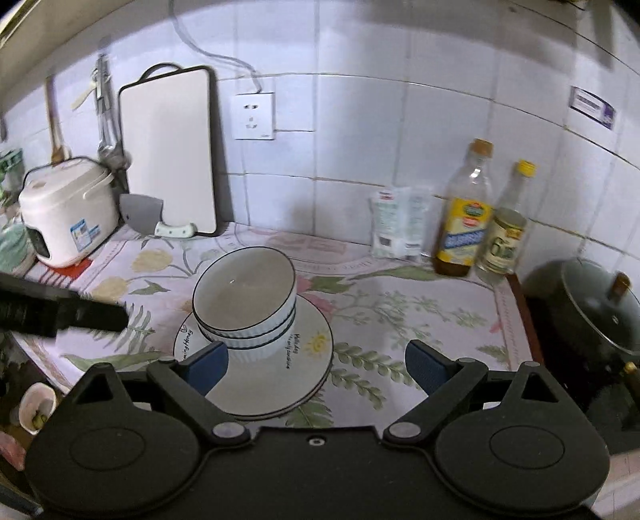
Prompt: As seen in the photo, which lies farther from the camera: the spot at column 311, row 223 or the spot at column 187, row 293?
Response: the spot at column 311, row 223

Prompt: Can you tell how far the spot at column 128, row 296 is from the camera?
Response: 485 mm

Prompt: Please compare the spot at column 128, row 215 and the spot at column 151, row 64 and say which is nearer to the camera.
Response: the spot at column 151, row 64

